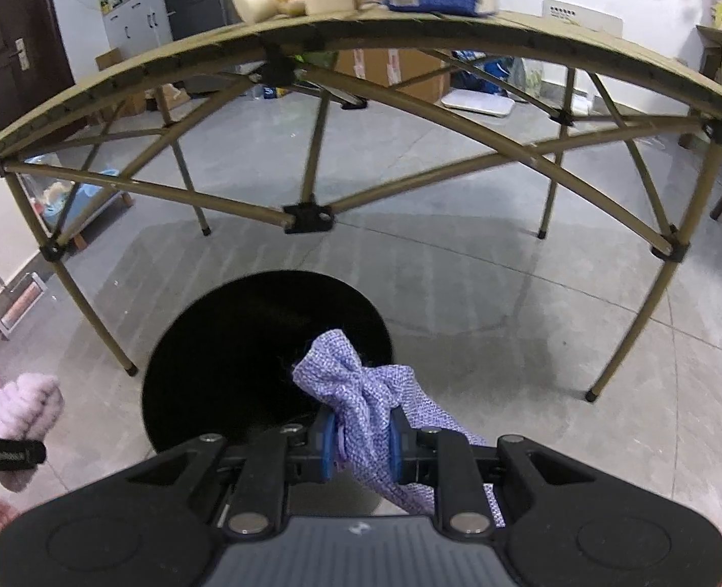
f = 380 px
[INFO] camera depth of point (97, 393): 59.9 centimeters
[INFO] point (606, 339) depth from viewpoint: 60.6 centimeters
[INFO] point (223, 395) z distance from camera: 40.7 centimeters
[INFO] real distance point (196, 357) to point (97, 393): 44.9 centimeters
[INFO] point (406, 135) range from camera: 128.6 centimeters
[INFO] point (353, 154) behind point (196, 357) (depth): 82.1 centimeters
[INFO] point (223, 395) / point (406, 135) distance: 116.7 centimeters
